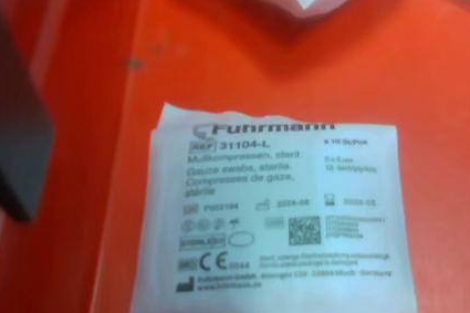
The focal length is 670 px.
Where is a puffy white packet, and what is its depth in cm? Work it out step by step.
Position in the image: (272, 252)
Endpoints: (144, 226), (407, 251)
Span in the image = sqrt((407 - 144)**2 + (251 - 226)**2) = 264 px
Physical span ~ 6.9 cm
Depth = focal length * physical span / span in the image = 670 * 6.9 / 264 = 17.5 cm
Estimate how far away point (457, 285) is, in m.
0.20
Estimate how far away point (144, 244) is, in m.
0.18
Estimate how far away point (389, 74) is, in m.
0.24
